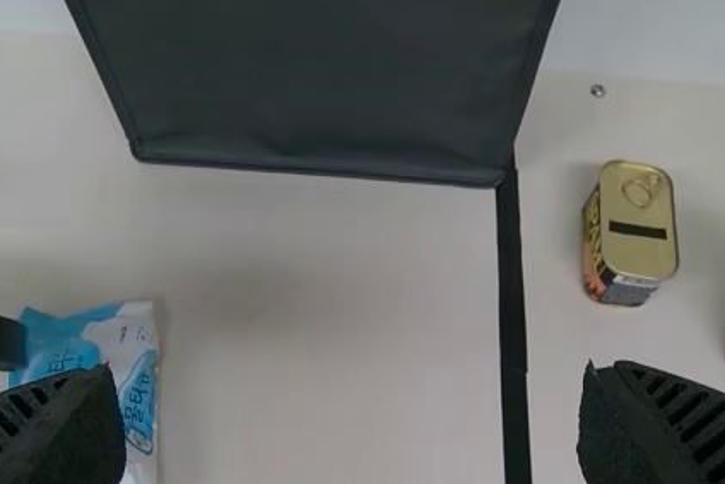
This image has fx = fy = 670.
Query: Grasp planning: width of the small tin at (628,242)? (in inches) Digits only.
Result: 2.5
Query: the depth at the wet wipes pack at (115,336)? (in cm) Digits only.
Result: 41.6
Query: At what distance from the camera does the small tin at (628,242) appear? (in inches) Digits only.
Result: 18.7
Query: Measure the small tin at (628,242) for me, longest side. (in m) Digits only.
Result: 0.110
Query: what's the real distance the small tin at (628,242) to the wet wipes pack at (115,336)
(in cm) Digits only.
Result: 35.1
